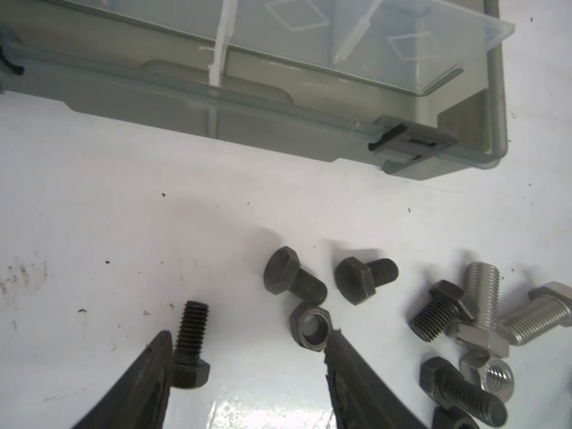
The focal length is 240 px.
<question>From the camera's view, which of right or left makes the statement 'the black screw at pixel (190,345) lies to the ___ of the black nut at pixel (314,329)' true?</question>
<answer>left</answer>
<question>Using pixel coordinates with the origin at the top-left corner, does the black screw at pixel (190,345) have a smaller x value than the black nut at pixel (314,329)?</question>
<answer>yes</answer>
